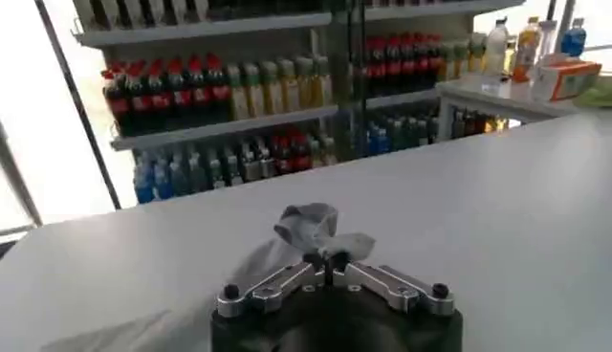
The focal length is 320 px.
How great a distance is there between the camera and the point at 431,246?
36.5 cm

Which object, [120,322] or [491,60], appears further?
[491,60]

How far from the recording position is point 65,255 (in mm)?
407

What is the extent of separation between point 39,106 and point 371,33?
1.708 m

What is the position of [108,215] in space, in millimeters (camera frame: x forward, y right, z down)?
(494, -313, 56)

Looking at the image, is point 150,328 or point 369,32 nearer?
point 150,328

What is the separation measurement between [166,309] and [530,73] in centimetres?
118.5

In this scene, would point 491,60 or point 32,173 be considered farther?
point 32,173

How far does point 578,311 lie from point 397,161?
0.365 meters

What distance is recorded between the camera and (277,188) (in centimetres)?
52.8

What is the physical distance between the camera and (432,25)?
5.619 ft

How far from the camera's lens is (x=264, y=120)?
4.131ft

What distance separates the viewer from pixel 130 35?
1046 mm

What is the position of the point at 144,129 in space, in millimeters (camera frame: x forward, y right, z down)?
(1173, -605, -188)

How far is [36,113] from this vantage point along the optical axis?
158.2cm

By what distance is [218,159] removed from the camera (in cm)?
132.9

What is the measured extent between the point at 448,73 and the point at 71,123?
191.6 cm

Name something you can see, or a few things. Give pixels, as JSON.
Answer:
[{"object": "pinched grey cloth", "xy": [308, 225]}]
